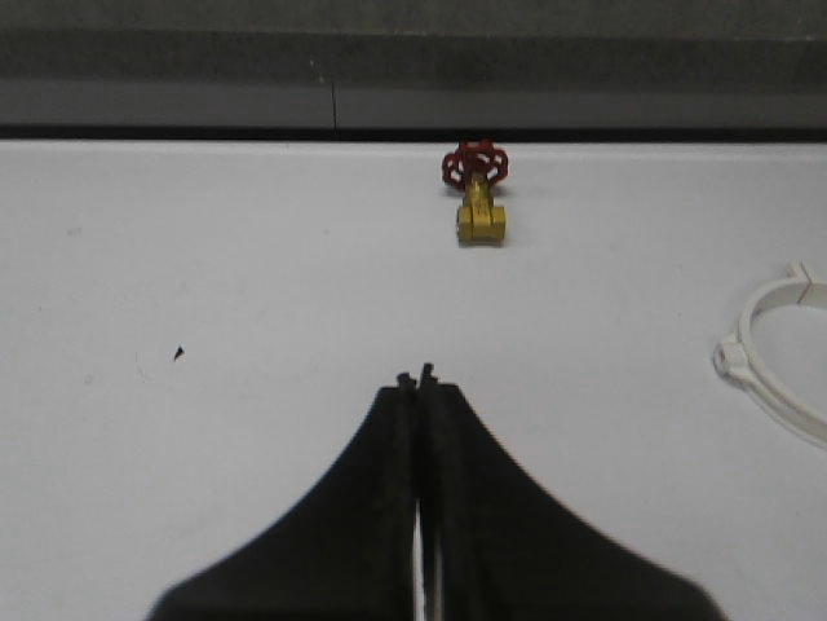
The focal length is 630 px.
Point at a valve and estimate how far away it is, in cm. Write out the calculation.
Position in the image: (474, 167)
Opposite edges: (474, 142), (474, 241)
Span in pixels = 241 - 142 = 99 px
Actual span ~ 7.5 cm
Distance from the camera = focal length * actual span / span in pixels = 630 * 7.5 / 99 = 47.7 cm
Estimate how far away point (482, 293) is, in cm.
43.5
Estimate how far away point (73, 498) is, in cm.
32.7
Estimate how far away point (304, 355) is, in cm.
39.5
